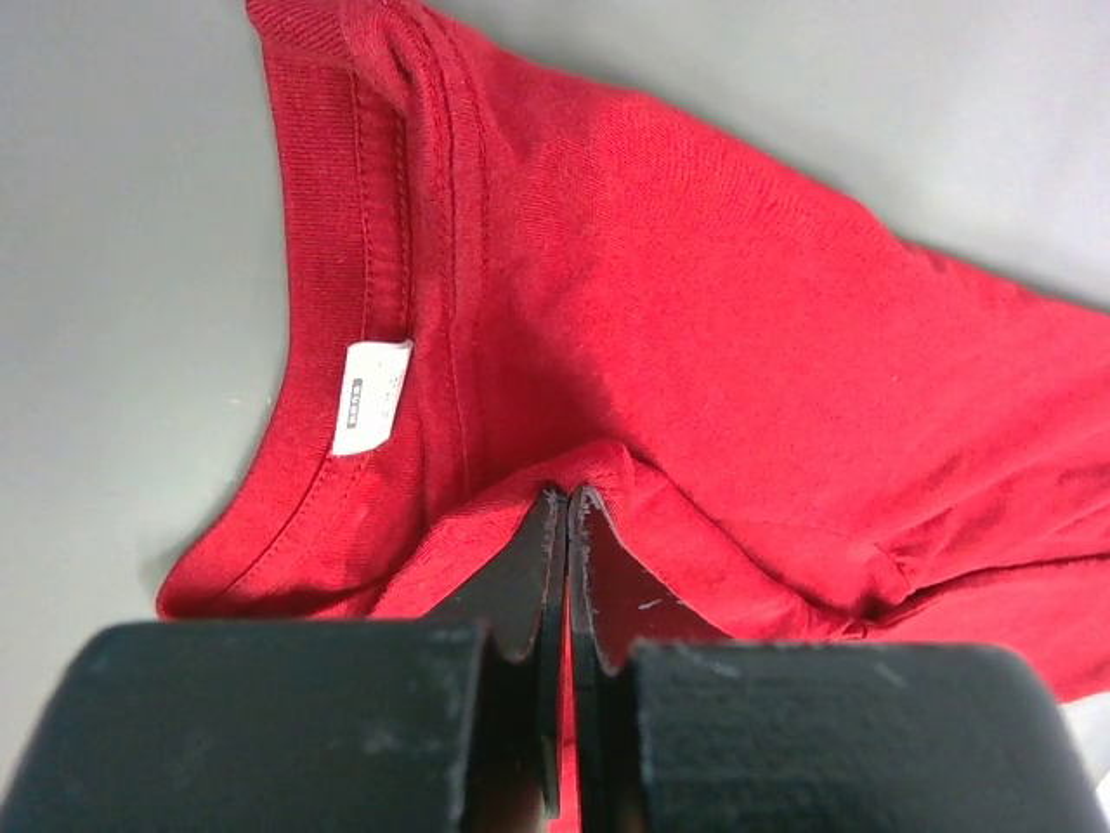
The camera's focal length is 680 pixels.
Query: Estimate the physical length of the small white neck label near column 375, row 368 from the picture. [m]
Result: 0.026 m.
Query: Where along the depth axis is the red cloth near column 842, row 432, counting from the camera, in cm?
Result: 23.8 cm.
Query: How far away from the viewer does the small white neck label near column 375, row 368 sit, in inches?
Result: 6.0 in.
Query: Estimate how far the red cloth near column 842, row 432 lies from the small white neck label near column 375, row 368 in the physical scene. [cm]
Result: 16.5 cm.
